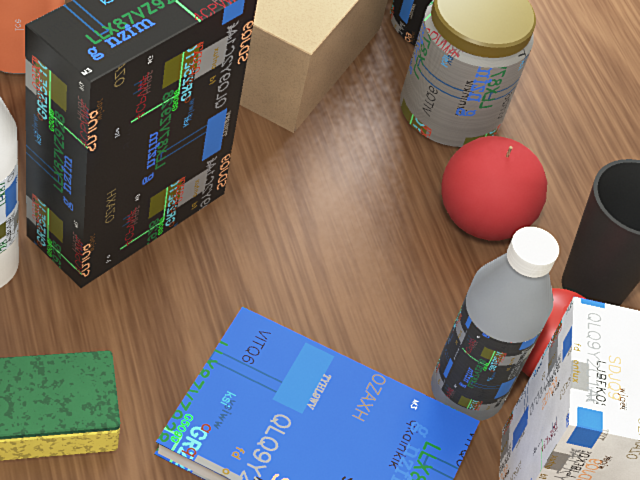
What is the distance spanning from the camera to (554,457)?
2.629 ft

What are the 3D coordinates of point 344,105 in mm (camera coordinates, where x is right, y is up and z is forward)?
(20, 112, 1130)

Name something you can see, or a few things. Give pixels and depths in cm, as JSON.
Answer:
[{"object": "cup", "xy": [607, 241], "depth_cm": 96.6}, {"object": "book", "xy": [307, 416], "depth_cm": 91.9}]

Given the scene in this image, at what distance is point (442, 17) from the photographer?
1040 millimetres

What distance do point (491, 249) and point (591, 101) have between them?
20.6cm

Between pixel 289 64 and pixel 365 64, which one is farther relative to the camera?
pixel 365 64

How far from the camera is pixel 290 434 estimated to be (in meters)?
0.908

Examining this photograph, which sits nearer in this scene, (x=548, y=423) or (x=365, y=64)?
(x=548, y=423)

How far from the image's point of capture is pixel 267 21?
1.045 meters

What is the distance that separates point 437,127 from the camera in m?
1.101

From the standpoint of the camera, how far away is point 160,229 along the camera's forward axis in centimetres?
100.6

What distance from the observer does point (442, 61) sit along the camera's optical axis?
3.453ft

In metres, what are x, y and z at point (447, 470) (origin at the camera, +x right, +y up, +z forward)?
(0.086, -0.155, 0.911)

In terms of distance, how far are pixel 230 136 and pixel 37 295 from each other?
0.180m

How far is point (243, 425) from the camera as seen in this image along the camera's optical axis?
0.906 metres

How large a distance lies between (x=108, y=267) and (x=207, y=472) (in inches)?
7.12

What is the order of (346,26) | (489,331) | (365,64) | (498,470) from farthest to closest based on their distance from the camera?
(365,64)
(346,26)
(498,470)
(489,331)

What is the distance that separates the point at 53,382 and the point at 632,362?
14.52 inches
